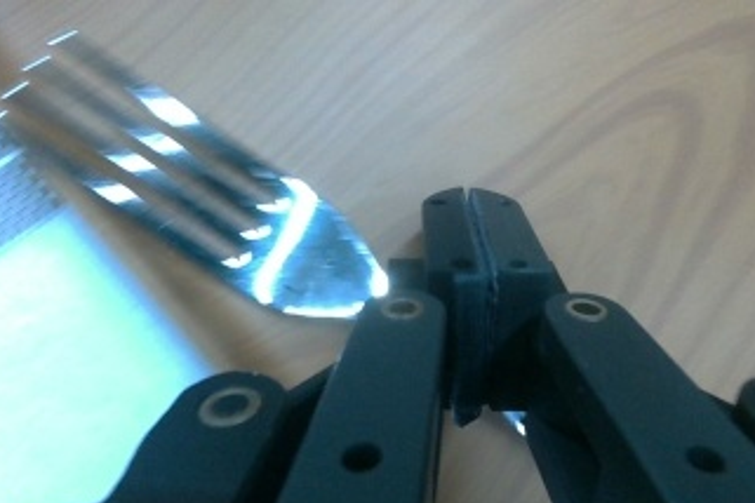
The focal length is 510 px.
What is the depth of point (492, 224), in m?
0.093
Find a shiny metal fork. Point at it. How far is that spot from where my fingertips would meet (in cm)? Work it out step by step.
Where the fingertips would meet: at (453, 260), depth ≈ 10.8 cm
Shiny metal fork: at (245, 217), depth ≈ 9.9 cm
Ahead = object depth - fingertip depth = 9.9 - 10.8 = -0.9 cm
Right of the fingertips ≈ -4.1 cm
Down from the fingertips ≈ -0.8 cm
Distance = sqrt(ahead^2 + right^2 + down^2) = sqrt((-0.9)^2 + (-4.1)^2 + (-0.8)^2) = 4.3 cm
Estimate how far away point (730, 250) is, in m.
0.123
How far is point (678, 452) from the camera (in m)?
0.054
